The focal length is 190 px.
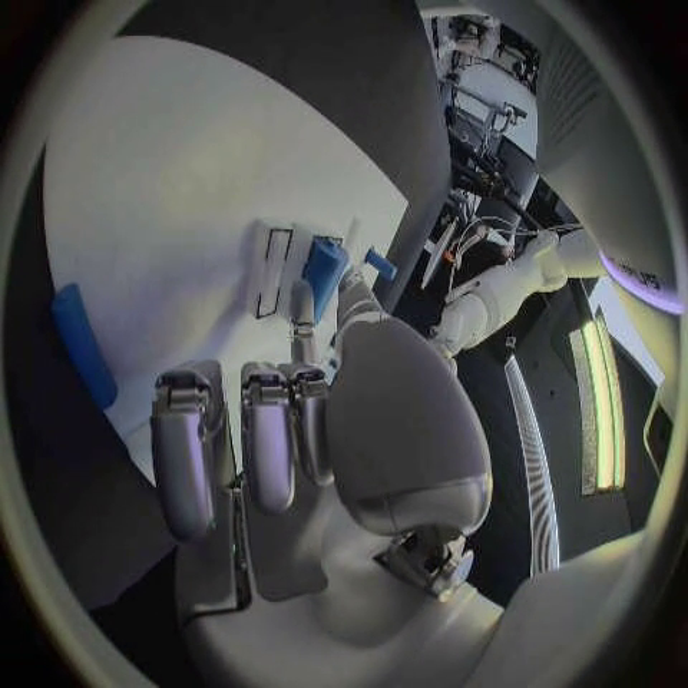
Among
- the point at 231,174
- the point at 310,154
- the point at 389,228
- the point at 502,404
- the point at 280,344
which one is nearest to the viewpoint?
the point at 231,174

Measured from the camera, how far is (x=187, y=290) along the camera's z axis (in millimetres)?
85

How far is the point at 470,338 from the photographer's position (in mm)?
350

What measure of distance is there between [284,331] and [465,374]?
2006mm

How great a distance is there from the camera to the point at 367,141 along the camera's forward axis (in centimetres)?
13.3

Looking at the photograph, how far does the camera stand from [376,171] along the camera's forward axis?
0.546 ft

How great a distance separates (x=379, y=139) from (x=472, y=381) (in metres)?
2.055

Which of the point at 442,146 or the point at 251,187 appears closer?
the point at 251,187

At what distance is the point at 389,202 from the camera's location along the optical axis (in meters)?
0.225

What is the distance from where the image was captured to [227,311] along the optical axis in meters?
0.118

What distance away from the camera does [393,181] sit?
0.676 ft

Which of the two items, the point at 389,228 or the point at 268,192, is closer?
the point at 268,192

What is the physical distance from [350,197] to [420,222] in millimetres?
355

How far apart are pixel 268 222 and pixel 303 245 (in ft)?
0.091

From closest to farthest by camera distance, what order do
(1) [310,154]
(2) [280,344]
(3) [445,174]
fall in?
(1) [310,154] < (2) [280,344] < (3) [445,174]

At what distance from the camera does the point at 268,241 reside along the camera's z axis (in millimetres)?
104

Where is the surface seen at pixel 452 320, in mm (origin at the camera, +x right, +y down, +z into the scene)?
(233, -37, 354)

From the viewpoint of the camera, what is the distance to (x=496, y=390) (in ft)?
5.898

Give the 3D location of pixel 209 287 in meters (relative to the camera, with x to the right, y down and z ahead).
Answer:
(-0.076, -0.026, 0.097)

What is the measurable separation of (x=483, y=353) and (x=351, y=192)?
9.435 ft

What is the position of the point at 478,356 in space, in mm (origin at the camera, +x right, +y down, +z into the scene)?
(1775, 135, 2081)

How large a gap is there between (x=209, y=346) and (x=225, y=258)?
0.053 m
